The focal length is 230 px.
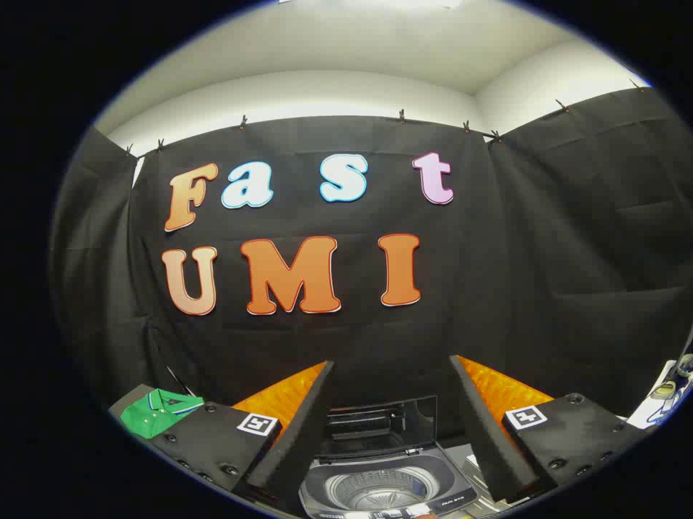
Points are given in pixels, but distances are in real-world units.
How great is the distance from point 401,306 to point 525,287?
2.125 ft

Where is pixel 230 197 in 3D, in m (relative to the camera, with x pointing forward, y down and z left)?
(0.879, -0.298, 0.512)

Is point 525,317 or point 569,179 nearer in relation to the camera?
point 569,179

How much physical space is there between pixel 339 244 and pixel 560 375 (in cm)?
128.6

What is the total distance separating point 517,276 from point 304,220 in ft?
3.437

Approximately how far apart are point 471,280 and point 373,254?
478 millimetres

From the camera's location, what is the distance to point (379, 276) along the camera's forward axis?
0.914 m

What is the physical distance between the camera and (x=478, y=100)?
1.297 metres

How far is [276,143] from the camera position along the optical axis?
2.979ft

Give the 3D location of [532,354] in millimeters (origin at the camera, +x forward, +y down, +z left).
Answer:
(783, 555, -896)

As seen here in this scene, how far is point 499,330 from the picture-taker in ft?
3.068

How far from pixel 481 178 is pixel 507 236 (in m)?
0.385

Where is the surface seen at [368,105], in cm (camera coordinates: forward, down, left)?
(116.3, -112.7, -7.7)

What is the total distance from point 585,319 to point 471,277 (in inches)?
24.90

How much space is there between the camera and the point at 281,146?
910 mm

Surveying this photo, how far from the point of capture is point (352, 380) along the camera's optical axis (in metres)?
0.875

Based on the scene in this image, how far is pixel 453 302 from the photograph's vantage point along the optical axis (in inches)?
36.81

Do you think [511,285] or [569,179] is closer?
[569,179]

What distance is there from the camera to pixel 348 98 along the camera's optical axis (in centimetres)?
113.5

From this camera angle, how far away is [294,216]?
89.9cm
